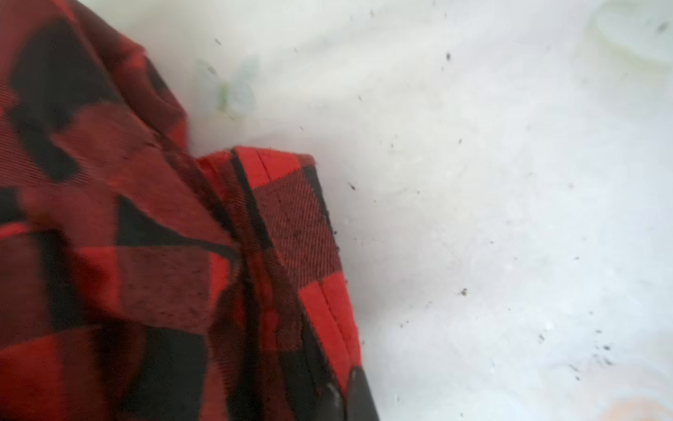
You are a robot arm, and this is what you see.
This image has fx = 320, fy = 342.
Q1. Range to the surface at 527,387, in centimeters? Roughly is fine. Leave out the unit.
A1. 12

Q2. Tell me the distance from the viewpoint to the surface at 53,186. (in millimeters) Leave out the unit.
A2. 131

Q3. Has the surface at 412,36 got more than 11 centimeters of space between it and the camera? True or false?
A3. True.

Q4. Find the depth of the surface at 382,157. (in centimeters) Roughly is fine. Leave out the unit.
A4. 15

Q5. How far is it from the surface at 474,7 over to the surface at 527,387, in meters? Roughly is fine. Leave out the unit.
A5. 0.16

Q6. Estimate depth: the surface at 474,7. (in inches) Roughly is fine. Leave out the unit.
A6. 6

